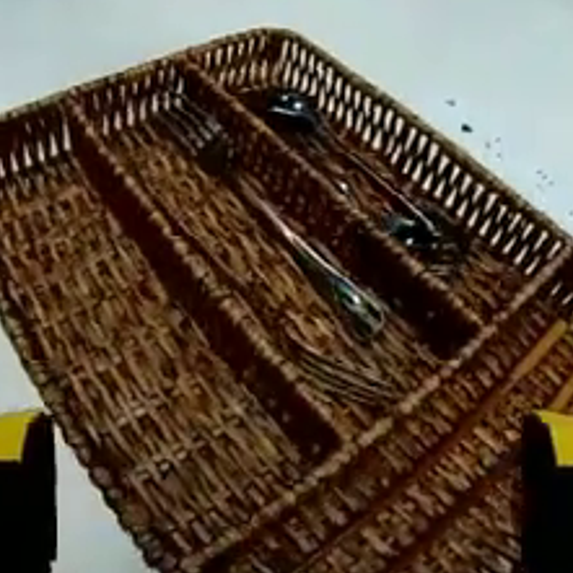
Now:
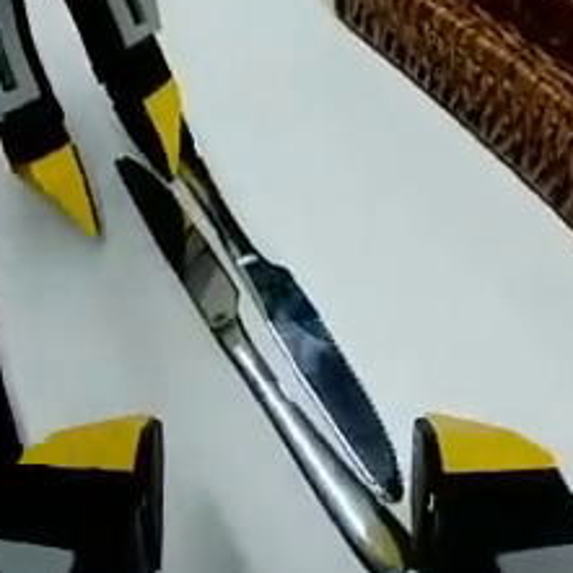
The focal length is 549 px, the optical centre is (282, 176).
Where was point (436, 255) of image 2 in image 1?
out of view
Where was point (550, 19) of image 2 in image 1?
[159, 251]
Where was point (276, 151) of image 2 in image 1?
out of view
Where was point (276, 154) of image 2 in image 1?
out of view
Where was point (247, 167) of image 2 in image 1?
out of view
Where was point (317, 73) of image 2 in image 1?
out of view
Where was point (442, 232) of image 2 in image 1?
out of view
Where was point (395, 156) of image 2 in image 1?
out of view
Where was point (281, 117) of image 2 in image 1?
out of view
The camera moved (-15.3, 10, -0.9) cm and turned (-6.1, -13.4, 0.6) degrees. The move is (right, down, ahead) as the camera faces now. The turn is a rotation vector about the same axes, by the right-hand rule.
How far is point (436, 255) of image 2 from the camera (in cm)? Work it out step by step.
Match in image 1: out of view, so can't triangulate
Depth ≈ 22.6 cm
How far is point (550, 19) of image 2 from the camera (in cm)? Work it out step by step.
Match in image 1: (159, 251)
Lens distortion: too large to triangulate
Depth ≈ 28.2 cm
